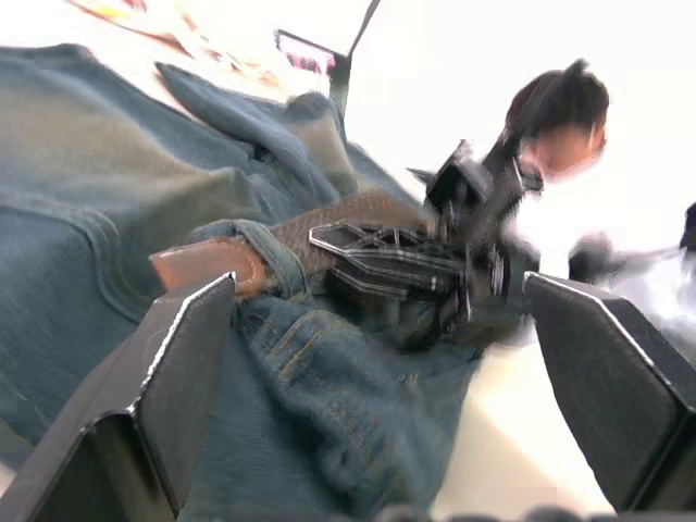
> Seen from the camera, which is farther off, the point at (581,333) or the point at (506,214)?
The point at (506,214).
> How far is the point at (162,63) to the point at (126,188)?
Approx. 26.5 cm.
> the depth at the point at (620,399)?
Approx. 6.8 cm.
> Please report the distance between the lens and the point at (320,443).
Approx. 14.8 cm.
> Identify the one closer to the camera: the point at (126,188) or the point at (651,488).
The point at (651,488).
> Does the point at (162,63) lie beyond 70 cm of the camera?
No.
